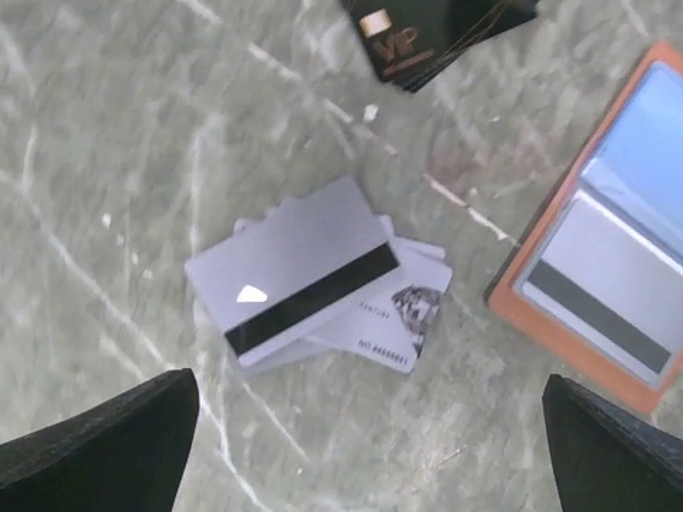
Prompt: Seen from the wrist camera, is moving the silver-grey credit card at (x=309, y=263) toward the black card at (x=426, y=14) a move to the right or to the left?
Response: Right.

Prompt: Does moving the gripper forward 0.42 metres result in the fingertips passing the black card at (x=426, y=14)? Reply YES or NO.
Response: YES.

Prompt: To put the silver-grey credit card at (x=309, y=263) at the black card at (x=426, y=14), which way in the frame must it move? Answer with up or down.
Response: Up.

